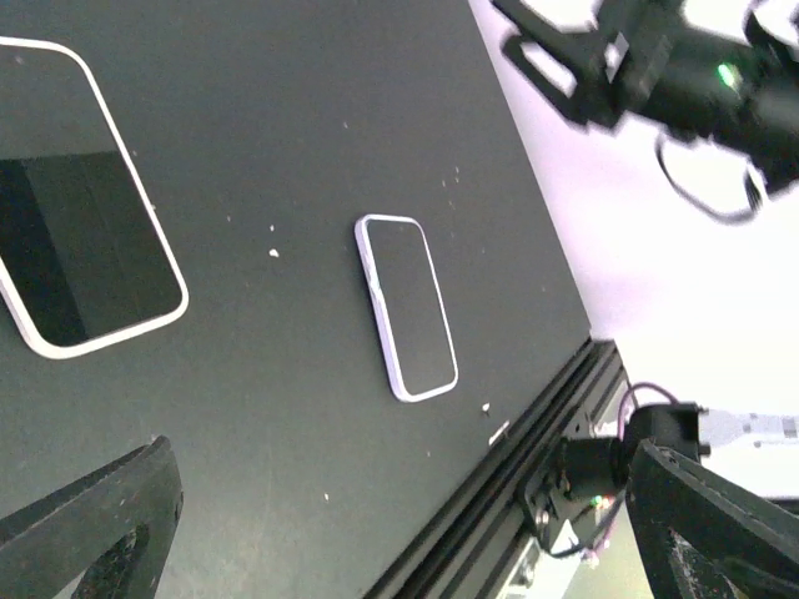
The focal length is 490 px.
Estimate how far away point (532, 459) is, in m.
0.501
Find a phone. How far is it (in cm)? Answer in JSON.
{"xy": [392, 242], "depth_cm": 40.7}
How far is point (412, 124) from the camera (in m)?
0.500
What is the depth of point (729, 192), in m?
0.643
